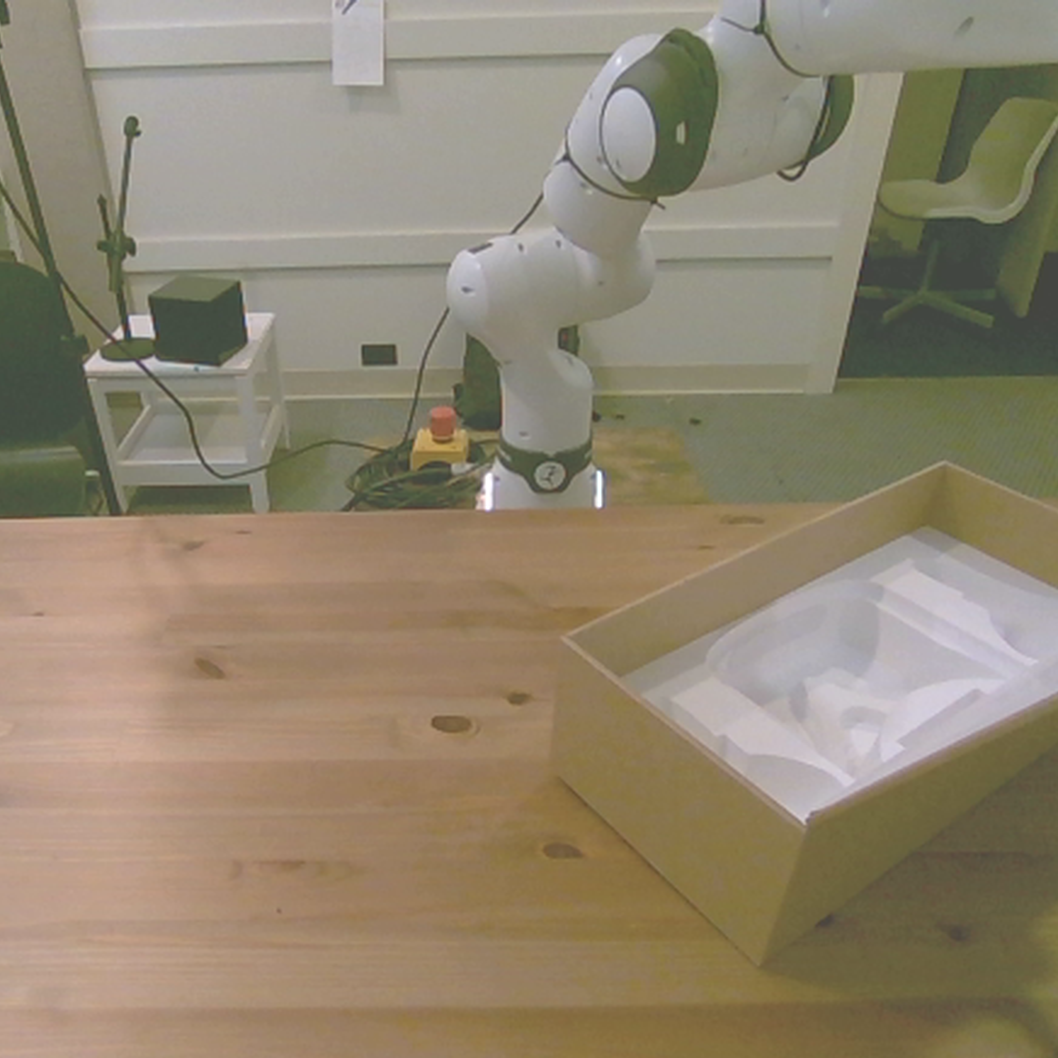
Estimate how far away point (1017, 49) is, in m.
0.599
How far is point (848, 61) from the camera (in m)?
0.649
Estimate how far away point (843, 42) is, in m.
0.631
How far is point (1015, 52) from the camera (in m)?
0.601
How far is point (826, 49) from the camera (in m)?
0.649
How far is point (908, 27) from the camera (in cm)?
59.6
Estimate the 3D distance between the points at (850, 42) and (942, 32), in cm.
5.5
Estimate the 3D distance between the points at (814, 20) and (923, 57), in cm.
7.5
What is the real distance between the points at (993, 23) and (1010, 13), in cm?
1.0
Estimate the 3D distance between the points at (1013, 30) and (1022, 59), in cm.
2.5
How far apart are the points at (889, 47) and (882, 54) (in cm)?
1.0
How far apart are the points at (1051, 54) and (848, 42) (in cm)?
12.0
